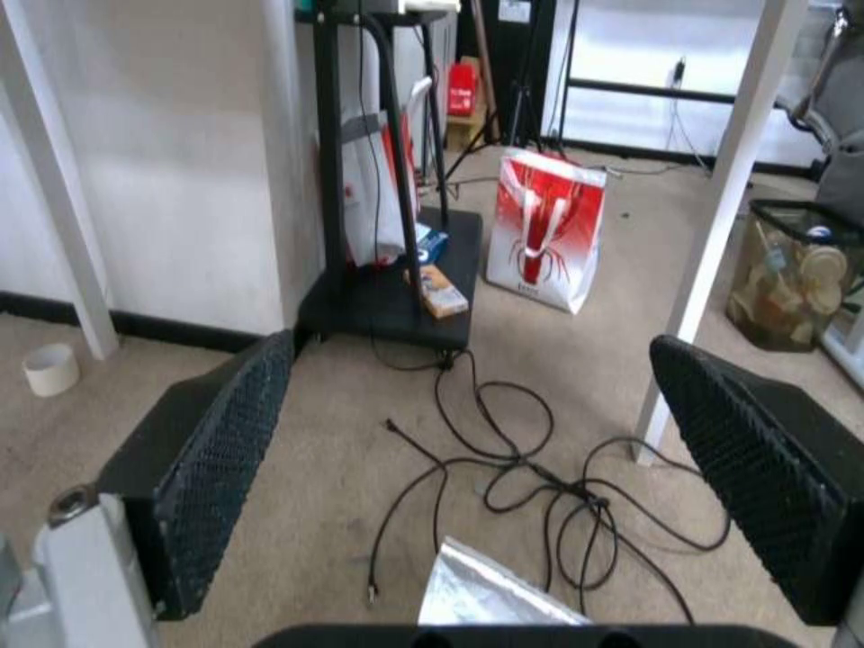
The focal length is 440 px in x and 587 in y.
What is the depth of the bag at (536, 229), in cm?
123.3
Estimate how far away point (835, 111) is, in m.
1.282
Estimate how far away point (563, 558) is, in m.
0.712
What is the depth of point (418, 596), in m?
0.661
